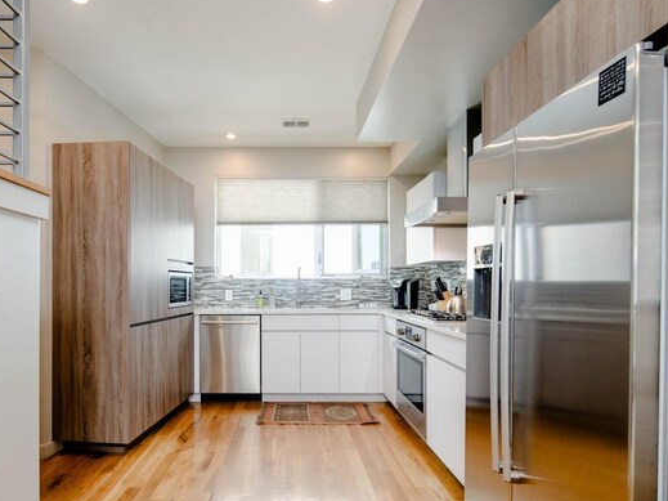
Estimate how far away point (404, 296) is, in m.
4.902
